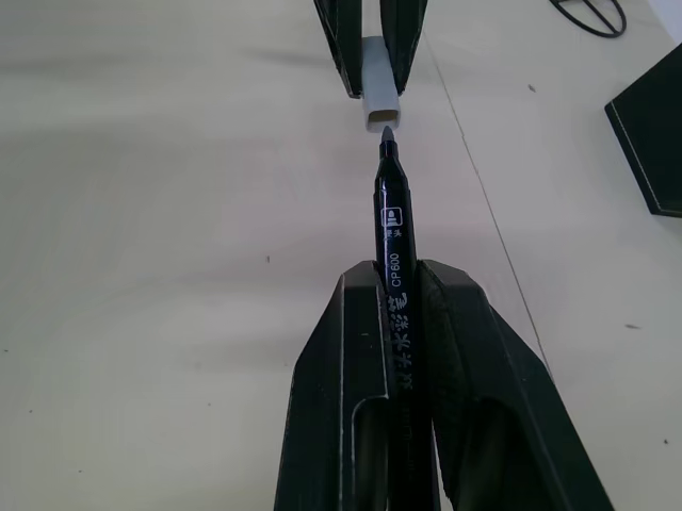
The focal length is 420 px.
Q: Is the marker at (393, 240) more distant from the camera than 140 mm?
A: No.
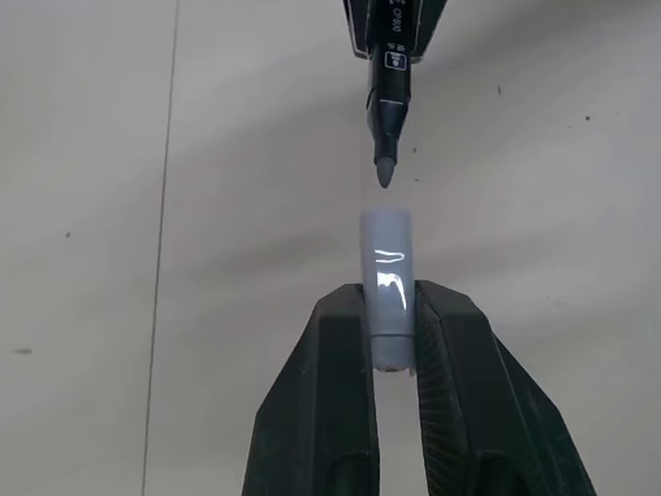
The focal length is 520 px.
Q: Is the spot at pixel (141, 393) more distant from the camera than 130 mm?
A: Yes.
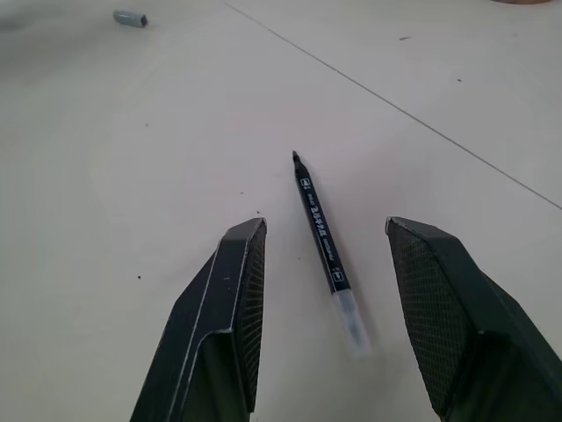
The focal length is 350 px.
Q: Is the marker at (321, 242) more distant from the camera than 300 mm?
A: No.
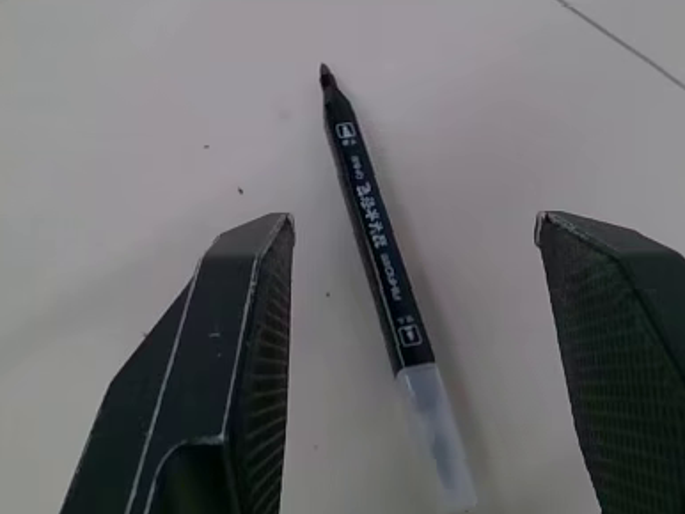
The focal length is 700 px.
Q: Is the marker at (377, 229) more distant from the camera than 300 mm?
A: No.
